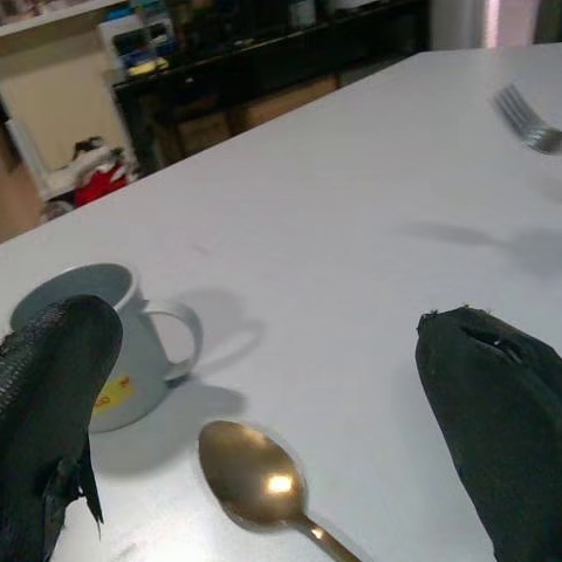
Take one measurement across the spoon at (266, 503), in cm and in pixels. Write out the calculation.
Actual span ≈ 3.8 cm
Edge pixels: (238, 523), (304, 479)
Span in pixels = √((304 - 238)² + (523 - 479)²) = 79 px
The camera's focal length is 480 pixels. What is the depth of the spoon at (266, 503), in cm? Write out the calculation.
Distance from the camera = focal length · actual span / span in pixels = 480 · 3.8 / 79 = 23.1 cm
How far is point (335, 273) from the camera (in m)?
0.377
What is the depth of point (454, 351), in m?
0.087
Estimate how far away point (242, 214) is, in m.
0.511
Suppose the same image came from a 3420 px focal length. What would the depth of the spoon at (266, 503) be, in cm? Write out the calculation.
Distance from the camera = focal length · actual span / span in pixels = 3420 · 3.8 / 79 = 164.5 cm
